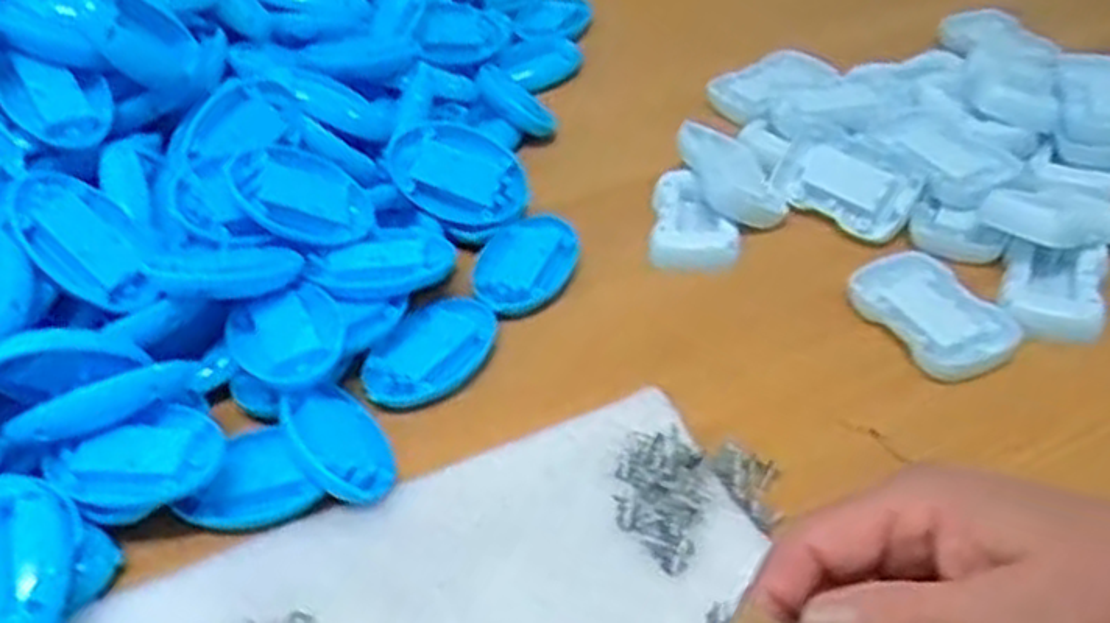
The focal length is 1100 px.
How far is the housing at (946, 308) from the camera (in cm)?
59.4
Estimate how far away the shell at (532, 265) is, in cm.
64.2
